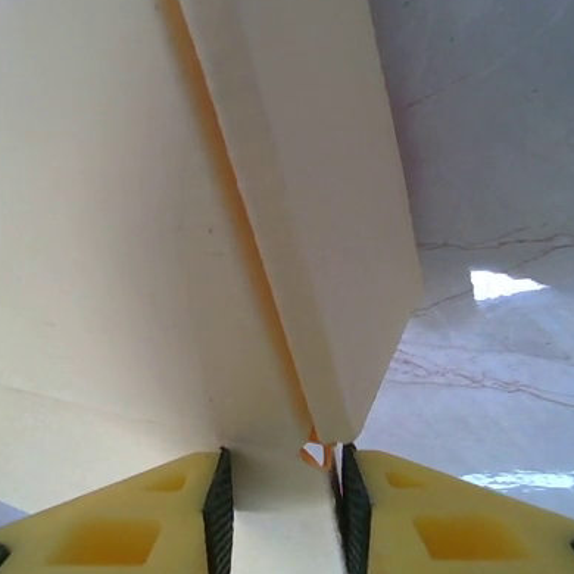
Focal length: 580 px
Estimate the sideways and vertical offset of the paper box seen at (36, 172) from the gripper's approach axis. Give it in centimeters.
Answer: The alignment correction needed for the paper box seen at (36, 172) in the gripper's frame is 3.7 centimeters left and 4.7 centimeters up.
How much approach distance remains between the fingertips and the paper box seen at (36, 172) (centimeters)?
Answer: About 1.5 centimeters along the axis.
